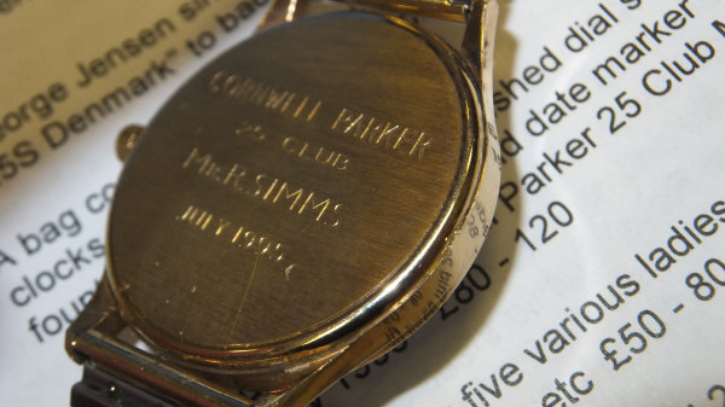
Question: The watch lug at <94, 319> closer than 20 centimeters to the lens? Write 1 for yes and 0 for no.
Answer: 1

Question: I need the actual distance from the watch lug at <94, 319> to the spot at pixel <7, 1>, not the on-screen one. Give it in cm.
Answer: Around 3.2 centimeters

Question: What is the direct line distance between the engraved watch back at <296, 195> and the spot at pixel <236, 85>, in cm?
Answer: Around 1.3 centimeters

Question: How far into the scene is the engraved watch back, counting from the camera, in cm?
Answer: Around 7.7 centimeters

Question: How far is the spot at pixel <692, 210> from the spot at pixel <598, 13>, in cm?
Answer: Around 1.7 centimeters

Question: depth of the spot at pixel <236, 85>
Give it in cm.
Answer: Around 8.5 centimeters

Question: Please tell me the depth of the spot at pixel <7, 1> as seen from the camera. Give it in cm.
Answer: Around 9.4 centimeters

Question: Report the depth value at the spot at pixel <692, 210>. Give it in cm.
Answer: Around 7.4 centimeters

